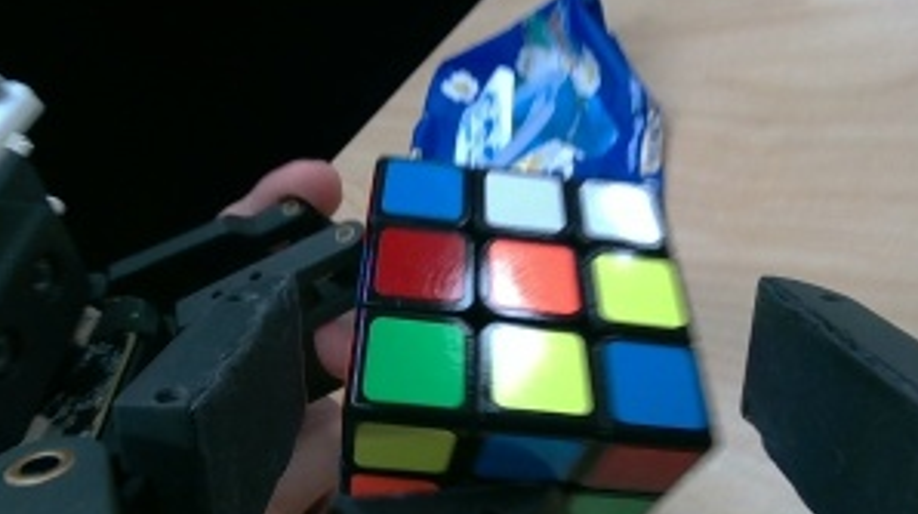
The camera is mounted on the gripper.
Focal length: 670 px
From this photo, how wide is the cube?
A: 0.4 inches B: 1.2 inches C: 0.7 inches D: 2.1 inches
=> D: 2.1 inches
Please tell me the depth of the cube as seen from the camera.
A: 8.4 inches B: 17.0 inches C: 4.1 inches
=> C: 4.1 inches
